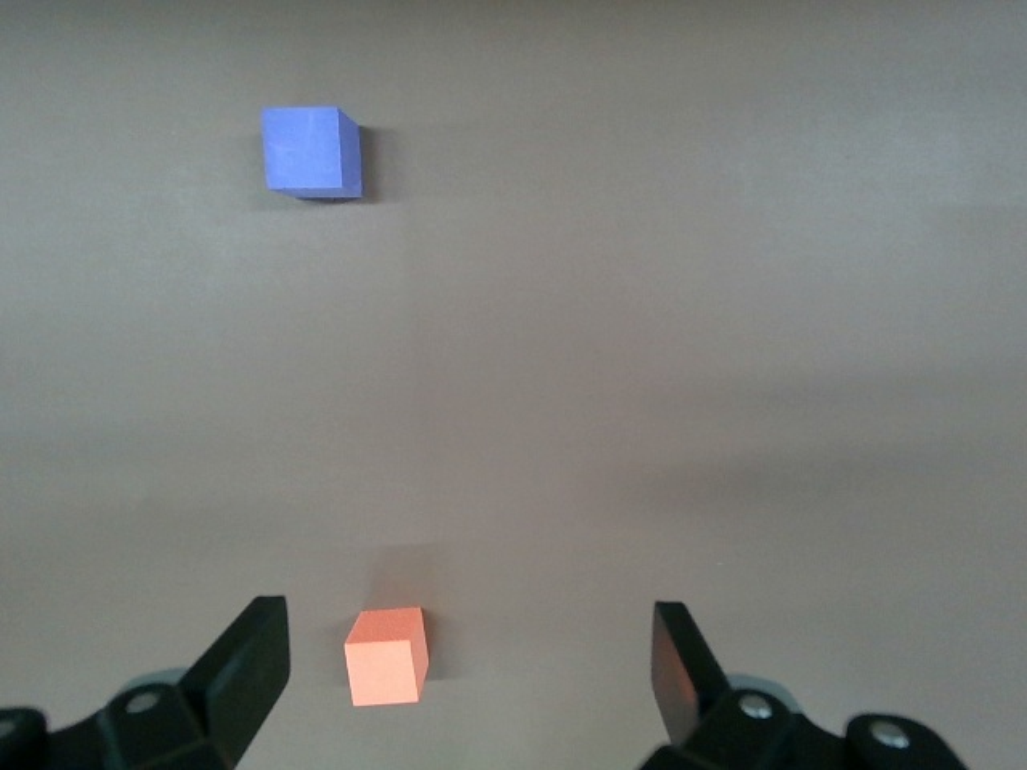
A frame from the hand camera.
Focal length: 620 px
(1) Is the orange block at (387,645) too wide to grasp if the fingers open to 3.4 centimeters?
Solution: yes
(2) Tell me whether the blue block at (312,143) needs to go down or up in the image to reach the orange block at (387,645).
Solution: down
